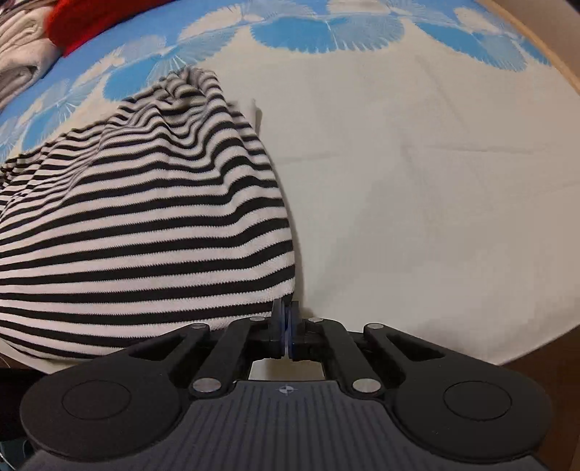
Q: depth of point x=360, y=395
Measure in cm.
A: 5.4 cm
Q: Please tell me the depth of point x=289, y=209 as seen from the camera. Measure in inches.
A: 8.5 in
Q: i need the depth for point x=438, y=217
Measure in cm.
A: 19.8 cm
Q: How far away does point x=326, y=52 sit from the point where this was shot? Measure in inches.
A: 11.7 in
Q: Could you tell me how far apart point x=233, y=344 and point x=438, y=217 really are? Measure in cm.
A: 19.1 cm
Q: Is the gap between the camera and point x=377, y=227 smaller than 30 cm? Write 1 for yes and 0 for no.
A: 1
